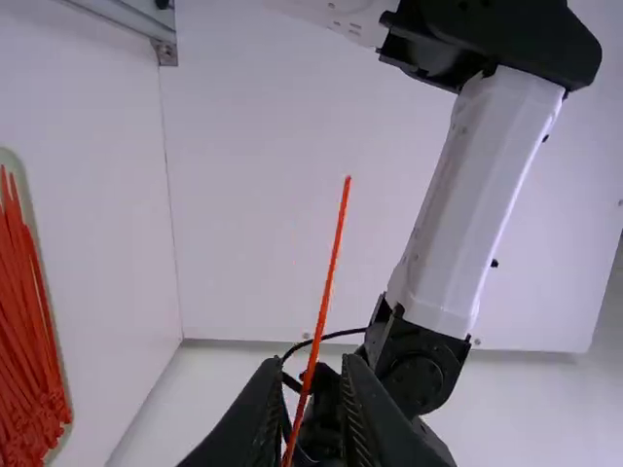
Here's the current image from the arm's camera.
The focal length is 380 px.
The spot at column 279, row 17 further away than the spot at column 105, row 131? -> yes
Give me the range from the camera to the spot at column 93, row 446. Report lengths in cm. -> 56.9
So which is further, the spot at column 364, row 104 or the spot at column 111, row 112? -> spot at column 364, row 104
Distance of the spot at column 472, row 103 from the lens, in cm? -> 25.7
